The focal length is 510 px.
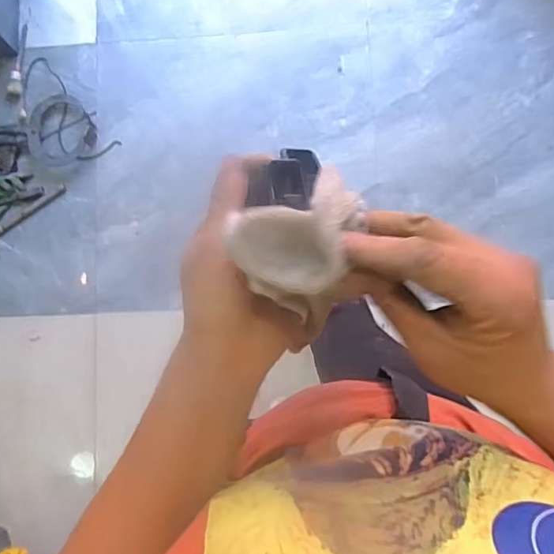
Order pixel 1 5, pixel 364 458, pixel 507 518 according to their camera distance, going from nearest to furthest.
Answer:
pixel 507 518, pixel 364 458, pixel 1 5

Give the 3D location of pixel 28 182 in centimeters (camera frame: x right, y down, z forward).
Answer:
(-70.2, -26.7, 138.4)

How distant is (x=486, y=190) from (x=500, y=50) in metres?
0.390

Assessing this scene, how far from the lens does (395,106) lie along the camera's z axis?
1.424m

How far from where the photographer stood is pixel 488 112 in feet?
4.738

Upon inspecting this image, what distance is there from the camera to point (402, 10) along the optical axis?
4.693 feet

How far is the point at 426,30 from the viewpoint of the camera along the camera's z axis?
4.683 ft

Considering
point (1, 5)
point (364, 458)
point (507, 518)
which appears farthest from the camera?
point (1, 5)

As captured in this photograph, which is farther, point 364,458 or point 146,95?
point 146,95

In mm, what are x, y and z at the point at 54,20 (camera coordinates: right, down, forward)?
(-657, -760, 1429)

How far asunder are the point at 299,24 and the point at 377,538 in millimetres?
1466

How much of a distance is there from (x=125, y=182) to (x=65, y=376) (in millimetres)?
560

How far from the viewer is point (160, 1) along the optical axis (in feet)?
4.549

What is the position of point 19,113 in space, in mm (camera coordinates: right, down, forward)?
(-731, -465, 1379)

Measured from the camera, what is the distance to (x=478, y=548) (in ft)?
0.755

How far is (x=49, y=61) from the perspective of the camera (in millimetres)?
1385

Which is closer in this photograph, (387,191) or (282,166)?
(282,166)

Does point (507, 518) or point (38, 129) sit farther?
point (38, 129)

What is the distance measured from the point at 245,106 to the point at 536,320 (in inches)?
50.90

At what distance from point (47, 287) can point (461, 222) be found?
1173 mm

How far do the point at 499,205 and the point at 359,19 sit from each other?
65.0 cm

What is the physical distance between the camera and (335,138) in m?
1.425

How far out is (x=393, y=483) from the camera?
269 millimetres
